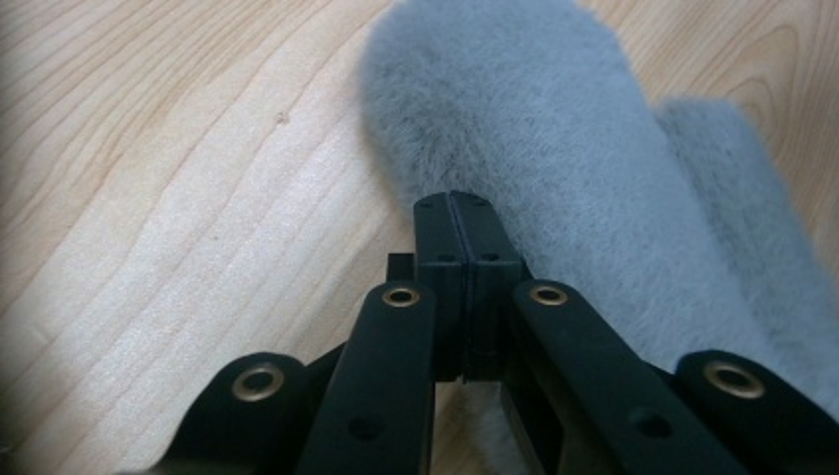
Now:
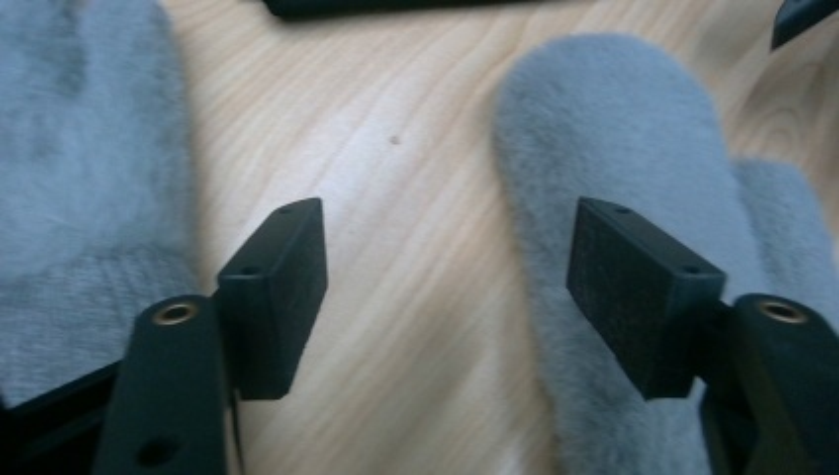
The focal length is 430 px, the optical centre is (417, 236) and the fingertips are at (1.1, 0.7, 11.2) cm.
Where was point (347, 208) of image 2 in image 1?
[213, 205]
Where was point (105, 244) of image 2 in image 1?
out of view
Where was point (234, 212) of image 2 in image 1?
[57, 215]
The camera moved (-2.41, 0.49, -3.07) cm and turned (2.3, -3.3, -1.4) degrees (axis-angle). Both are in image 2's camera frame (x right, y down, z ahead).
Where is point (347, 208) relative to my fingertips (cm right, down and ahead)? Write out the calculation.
Match in image 1: (213, 205)
Lens distortion: small
Without the rotation = (213, 205) rotated by (-2.3, 3.3, 1.4) degrees = (244, 218)
Shift in x = 244 - 347 = -103 px
Pixels from centre = 244 - 417 = -173 px
Depth = (focal length * move right - pixels from centre * move ahead) / shift = (430 * (-2.41) - (-173) * (-3.07)) / (-103) = (-1036.3 - 531.11) / (-103) = -1567.41 / (-103) = 15.2 cm
Right of the camera = (x - centre x) * depth / focal length = (347 - 417) * 15.2 / 430 = -2.5 cm
Down from the camera = (y - centre y) * depth / focal length = (208 - 236) * 15.2 / 430 = -1.0 cm
From the fingertips = (right, down, depth) - fingertips = (-2.5, -1.0, 15.2) - (1.1, 0.7, 11.2) = (-3.6, -1.7, 4.0) cm
Between the fingers? no
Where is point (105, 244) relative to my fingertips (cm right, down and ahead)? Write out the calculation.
Match in image 1: out of view, so can't triangulate
Depth ≈ 10.9 cm
Right of the camera = (x - centre x) * depth / focal length = (105 - 417) * 10.9 / 430 = -7.9 cm
Down from the camera = (y - centre y) * depth / focal length = (244 - 236) * 10.9 / 430 = 0.2 cm
From the fingertips = (right, down, depth) - fingertips = (-7.9, 0.2, 10.9) - (1.1, 0.7, 11.2) = (-9.0, -0.5, -0.3) cm
Between the fingers? no
